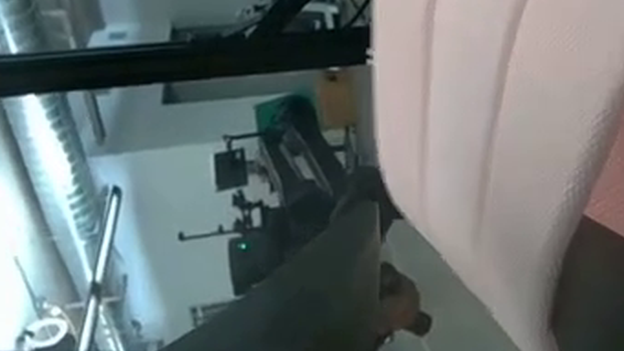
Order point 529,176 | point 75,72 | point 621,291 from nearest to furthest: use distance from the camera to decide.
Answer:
point 621,291 < point 529,176 < point 75,72

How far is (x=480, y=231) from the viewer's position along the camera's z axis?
0.11 metres

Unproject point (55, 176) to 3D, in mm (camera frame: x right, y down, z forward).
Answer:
(-1799, -10, 4586)

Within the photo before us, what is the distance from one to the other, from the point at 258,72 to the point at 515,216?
0.58 meters

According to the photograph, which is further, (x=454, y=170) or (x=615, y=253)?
(x=454, y=170)

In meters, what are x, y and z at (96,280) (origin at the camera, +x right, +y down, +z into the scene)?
(-1.656, 0.808, 5.061)

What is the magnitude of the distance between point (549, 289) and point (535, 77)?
35 mm

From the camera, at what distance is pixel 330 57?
65.7 cm

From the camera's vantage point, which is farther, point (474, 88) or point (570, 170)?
point (474, 88)

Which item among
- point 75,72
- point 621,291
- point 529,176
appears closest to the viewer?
point 621,291

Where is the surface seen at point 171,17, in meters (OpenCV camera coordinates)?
(-1.159, -1.334, 5.108)

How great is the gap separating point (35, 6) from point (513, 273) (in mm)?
5369

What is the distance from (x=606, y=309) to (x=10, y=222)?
15.229 feet

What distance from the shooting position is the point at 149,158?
538.0cm

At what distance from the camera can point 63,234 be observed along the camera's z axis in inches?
191.63

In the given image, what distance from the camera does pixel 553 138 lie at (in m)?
0.09

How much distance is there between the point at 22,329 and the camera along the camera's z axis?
447.6 cm

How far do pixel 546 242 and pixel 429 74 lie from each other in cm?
4.5

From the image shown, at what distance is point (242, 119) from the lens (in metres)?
5.65

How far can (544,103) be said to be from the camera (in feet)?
0.29

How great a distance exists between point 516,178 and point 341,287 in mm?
40

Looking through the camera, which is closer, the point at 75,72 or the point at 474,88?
the point at 474,88

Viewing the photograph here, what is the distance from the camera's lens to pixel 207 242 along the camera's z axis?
5.66 m
